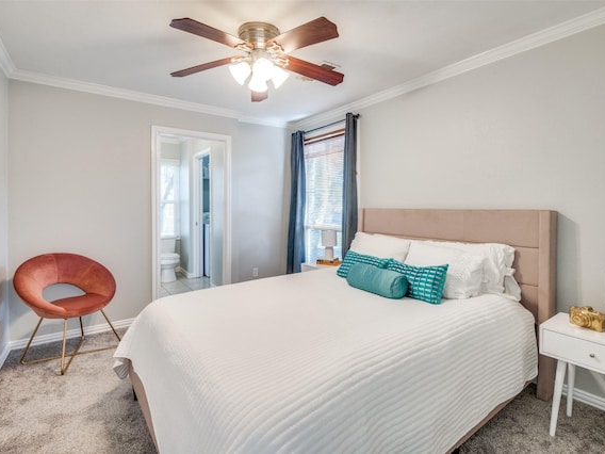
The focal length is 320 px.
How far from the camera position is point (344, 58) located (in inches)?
100

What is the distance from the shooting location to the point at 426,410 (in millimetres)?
1324

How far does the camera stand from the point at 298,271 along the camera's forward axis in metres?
4.39

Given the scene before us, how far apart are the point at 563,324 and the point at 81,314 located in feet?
11.3

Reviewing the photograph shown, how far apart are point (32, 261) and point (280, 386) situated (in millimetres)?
2858

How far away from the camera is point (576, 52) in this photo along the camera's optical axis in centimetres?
207

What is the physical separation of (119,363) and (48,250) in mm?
1710

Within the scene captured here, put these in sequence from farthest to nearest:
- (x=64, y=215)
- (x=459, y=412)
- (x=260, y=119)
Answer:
(x=260, y=119), (x=64, y=215), (x=459, y=412)

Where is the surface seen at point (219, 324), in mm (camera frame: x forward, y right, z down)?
(1674, -431, 510)

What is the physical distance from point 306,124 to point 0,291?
12.1 ft

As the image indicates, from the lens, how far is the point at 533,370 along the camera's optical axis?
78.7 inches

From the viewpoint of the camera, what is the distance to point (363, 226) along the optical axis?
3461 millimetres

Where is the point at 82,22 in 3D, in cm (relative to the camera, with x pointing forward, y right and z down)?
(213, -145, -134)

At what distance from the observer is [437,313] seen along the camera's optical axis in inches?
70.5

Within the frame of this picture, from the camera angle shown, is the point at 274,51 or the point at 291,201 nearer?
the point at 274,51

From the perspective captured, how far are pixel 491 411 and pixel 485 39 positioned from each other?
2450 mm

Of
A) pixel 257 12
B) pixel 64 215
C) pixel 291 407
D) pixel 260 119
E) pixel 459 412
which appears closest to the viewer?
pixel 291 407

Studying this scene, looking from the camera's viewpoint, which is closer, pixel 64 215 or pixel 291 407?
pixel 291 407

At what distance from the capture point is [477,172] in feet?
8.54

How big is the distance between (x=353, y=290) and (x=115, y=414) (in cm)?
172

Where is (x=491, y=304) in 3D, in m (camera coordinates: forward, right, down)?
(1.99, 1.20, 0.49)

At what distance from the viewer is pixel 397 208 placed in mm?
3217
